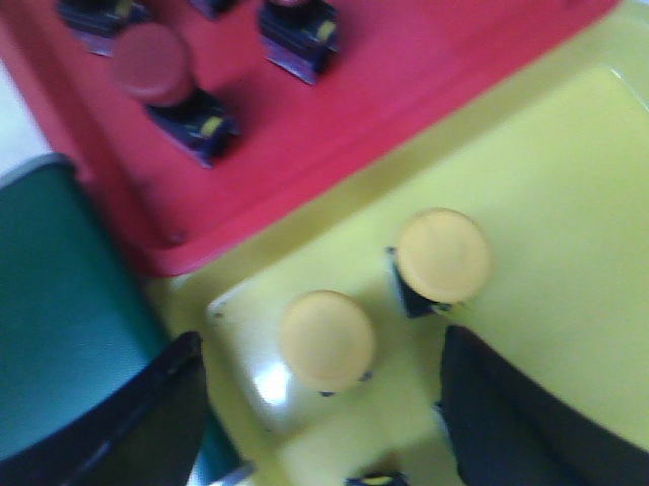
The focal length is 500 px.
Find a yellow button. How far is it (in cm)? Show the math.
Position in the image: (328, 344)
Edges: (327, 291), (327, 391)
Apparent span = 391 - 291 = 100 px
True span ≈ 3.8 cm
Distance from the camera = focal length × true span / apparent span = 500 × 3.8 / 100 = 19.0 cm
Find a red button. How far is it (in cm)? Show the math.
Position in the image: (152, 63)
Edges: (144, 23), (158, 105)
Apparent span = √((158 - 144)² + (105 - 23)²) = 83 px
True span ≈ 3.8 cm
Distance from the camera = focal length × true span / apparent span = 500 × 3.8 / 83 = 22.9 cm
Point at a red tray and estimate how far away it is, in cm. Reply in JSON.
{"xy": [416, 58], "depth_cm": 30.7}
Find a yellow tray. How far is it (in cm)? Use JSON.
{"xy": [544, 159], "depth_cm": 28.8}
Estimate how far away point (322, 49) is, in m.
0.28
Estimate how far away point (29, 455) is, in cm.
6.8
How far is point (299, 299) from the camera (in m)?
0.20
